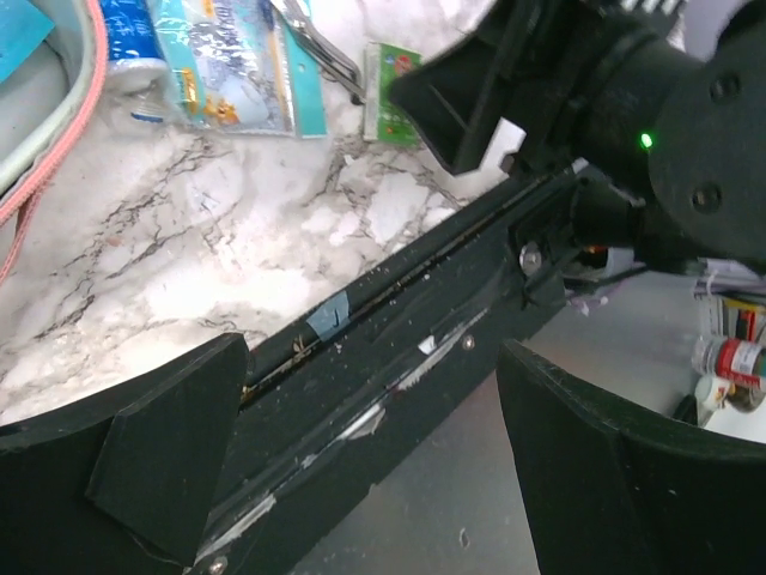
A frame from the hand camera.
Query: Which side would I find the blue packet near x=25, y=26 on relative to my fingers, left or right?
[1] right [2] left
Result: [2] left
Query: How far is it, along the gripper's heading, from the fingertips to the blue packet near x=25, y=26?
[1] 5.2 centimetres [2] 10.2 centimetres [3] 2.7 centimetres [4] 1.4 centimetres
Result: [2] 10.2 centimetres
